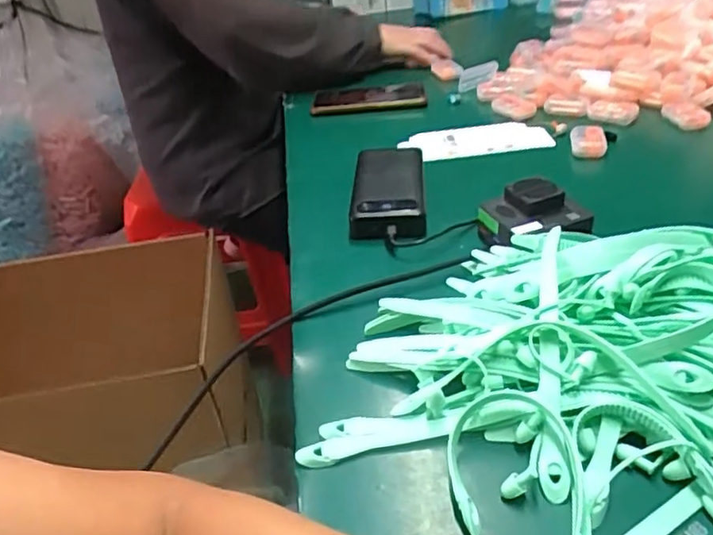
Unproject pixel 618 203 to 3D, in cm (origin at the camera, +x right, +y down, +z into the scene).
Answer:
(28.9, -7.0, 65.2)

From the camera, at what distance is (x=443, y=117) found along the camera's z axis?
2.681 ft

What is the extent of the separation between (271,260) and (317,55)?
94.1 cm

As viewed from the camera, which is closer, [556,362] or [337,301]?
[556,362]

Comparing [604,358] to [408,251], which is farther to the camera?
[408,251]

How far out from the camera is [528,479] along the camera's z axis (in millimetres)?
322

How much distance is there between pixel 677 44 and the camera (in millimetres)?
787

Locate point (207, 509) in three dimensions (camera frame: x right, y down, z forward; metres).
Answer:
(-0.065, 0.107, 0.264)

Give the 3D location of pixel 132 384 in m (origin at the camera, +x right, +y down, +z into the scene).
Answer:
(-0.284, 0.149, 0.770)

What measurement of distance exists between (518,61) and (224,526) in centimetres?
79.6

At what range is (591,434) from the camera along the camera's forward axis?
344 mm

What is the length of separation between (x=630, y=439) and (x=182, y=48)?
3.160ft

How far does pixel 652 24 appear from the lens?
0.825m

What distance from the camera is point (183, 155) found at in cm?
106.6

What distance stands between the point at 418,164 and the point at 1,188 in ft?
5.185

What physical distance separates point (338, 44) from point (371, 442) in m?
0.625

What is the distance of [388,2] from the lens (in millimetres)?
1212

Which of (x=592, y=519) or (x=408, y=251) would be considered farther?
(x=408, y=251)

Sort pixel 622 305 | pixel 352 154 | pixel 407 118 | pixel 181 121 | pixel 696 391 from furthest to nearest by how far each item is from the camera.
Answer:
pixel 181 121 > pixel 407 118 > pixel 352 154 > pixel 622 305 > pixel 696 391

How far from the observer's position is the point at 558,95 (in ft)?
2.500

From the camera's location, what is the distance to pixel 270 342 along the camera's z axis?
141.6 centimetres

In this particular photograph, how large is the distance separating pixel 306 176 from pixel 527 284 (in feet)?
1.162

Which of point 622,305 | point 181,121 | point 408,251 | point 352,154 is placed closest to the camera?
point 622,305
